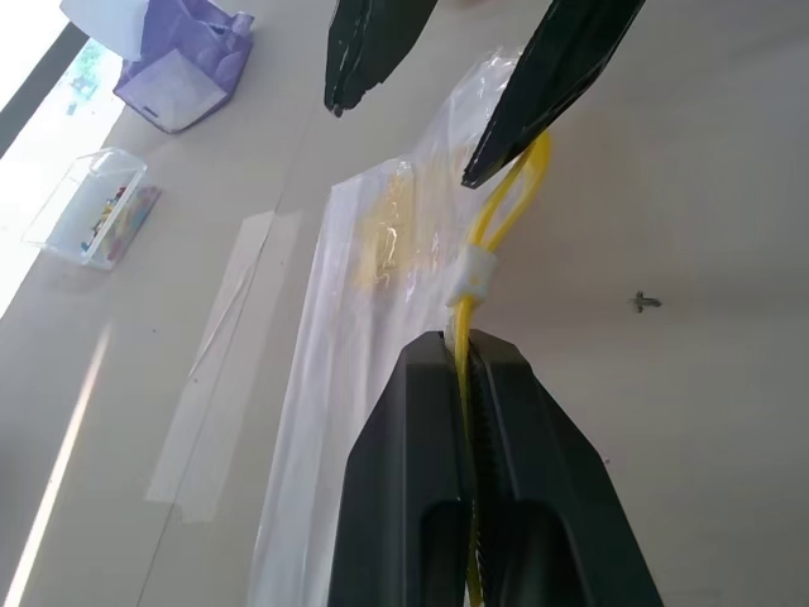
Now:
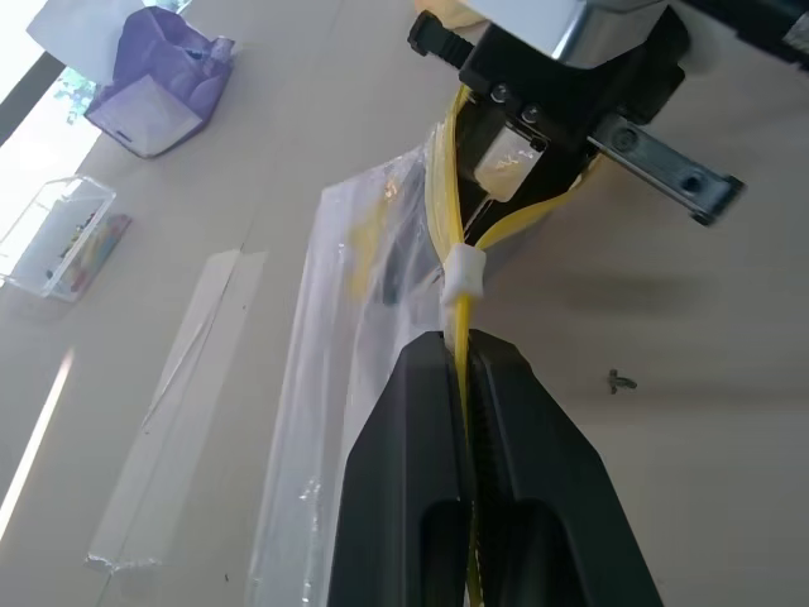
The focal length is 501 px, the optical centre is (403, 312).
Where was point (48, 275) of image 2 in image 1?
[83, 246]
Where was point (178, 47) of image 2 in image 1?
[202, 22]
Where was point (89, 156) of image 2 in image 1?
[113, 131]
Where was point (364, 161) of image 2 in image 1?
[393, 123]
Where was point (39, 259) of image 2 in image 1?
[74, 231]
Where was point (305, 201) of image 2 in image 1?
[336, 164]
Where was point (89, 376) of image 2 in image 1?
[131, 336]
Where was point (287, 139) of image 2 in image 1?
[314, 108]
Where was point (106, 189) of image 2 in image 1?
[138, 161]
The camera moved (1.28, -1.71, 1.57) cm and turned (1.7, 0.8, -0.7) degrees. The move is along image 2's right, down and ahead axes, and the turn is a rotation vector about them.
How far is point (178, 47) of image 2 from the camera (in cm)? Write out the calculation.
Match in image 1: (202, 22)
Lens distortion: small
With the camera's turn undone = (202, 22) rotated by (-1.7, -0.8, 0.7) degrees = (201, 38)
Disparity in x = 201 - 178 = 23 px
Pixels from centre = 201 - 403 = -202 px
Depth = (focal length × move right - pixels from centre × move ahead) / disparity = (501 × 1.28 - (-202) × 1.57) / 23 = (641.28 - (-317.14)) / 23 = 958.42 / 23 = 41.7 cm
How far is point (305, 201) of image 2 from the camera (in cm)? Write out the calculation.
Match in image 1: (336, 164)
Lens distortion: small
With the camera's turn undone = (336, 164) rotated by (-1.7, -0.8, 0.7) degrees = (331, 179)
Disparity in x = 331 - 305 = 26 px
Pixels from centre = 331 - 403 = -72 px
Depth = (focal length × move right - pixels from centre × move ahead) / disparity = (501 × 1.28 - (-72) × 1.57) / 26 = (641.28 - (-113.04)) / 26 = 754.32 / 26 = 29.0 cm
